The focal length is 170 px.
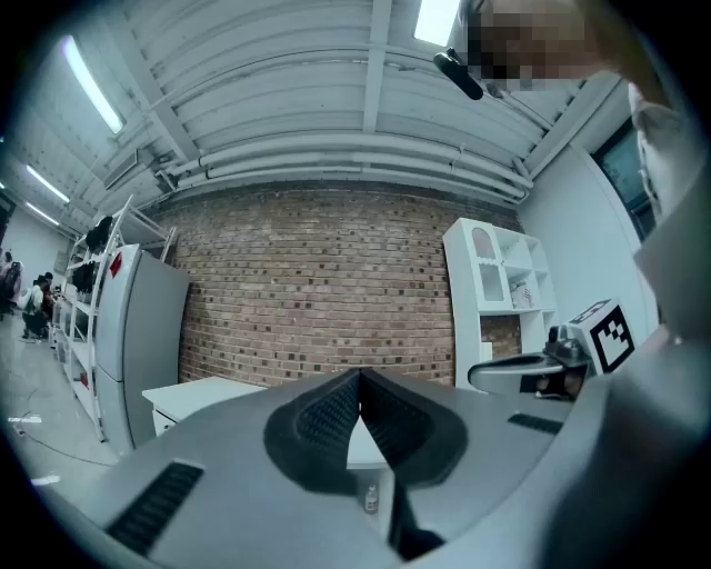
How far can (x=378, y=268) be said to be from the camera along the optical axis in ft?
4.033

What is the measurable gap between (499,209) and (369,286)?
184.6 centimetres

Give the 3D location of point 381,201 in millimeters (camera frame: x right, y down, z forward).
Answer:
(248, -754, 1421)

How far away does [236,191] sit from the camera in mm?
1456

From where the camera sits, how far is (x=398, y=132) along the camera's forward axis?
3.581 ft

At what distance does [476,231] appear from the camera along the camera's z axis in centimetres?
99.6

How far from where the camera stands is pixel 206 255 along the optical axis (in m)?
1.231

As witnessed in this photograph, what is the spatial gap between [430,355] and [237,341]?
138.5 centimetres

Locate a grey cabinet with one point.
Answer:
(144, 333)

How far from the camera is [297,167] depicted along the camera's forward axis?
130.6 cm

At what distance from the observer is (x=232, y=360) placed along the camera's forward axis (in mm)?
999

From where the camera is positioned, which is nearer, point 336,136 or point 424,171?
point 336,136

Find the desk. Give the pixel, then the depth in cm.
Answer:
(212,393), 65.1 cm

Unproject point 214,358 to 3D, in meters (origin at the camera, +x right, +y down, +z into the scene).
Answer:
(-1.055, 0.562, 0.991)

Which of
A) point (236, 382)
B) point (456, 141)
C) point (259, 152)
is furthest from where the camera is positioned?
point (259, 152)

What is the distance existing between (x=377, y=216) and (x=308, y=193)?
684 mm

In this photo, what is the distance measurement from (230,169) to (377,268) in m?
1.693

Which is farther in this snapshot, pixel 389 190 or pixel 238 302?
pixel 389 190

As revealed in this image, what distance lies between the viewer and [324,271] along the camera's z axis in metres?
1.212
